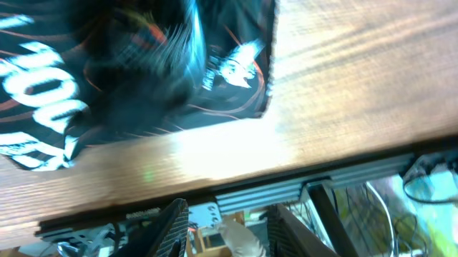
How far does the point near 129,78 lie from the point of view of this shot (m)? -> 0.175
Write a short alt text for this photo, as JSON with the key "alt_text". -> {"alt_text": "A dark, shiny item with white markings on a wooden surface, with black gripper fingers and clutter below"}
Camera frame question: should the TCP go up or down to point at the point near 129,78? -> up
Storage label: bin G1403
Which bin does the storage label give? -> The label gives bin G1403.
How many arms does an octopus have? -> An octopus has eight arms.
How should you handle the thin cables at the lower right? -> Move them gently, without pulling hard or letting them snag on your gripper.
what sideways move puts the gripper in line with the point near 129,78 (m)? Positive means right. -> -0.076
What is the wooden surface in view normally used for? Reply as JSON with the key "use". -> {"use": "setting things down on and working at"}
